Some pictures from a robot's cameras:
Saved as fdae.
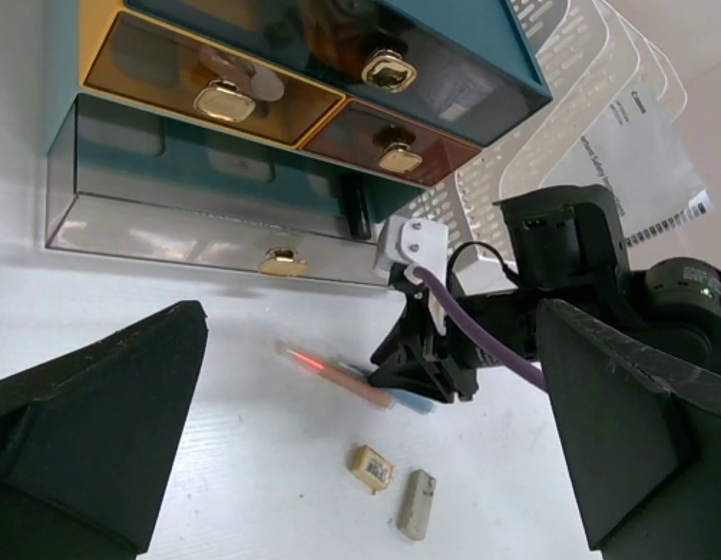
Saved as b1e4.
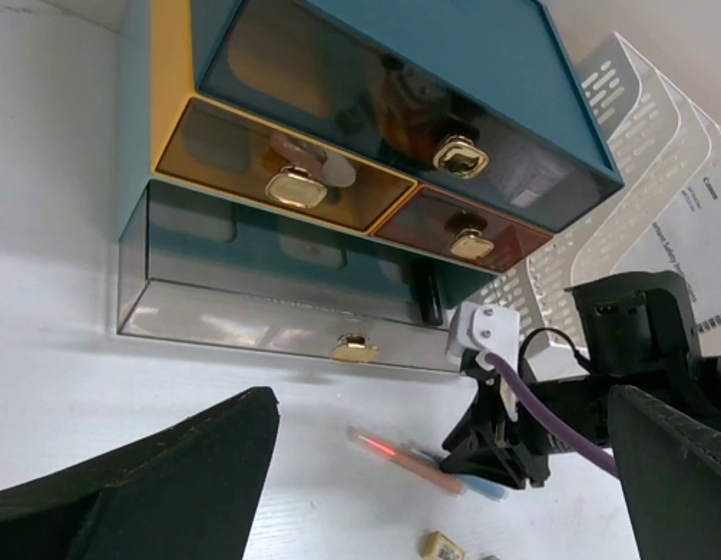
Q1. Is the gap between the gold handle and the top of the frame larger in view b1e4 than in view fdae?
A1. yes

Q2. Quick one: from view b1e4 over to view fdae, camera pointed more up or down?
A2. down

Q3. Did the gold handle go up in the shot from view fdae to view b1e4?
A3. no

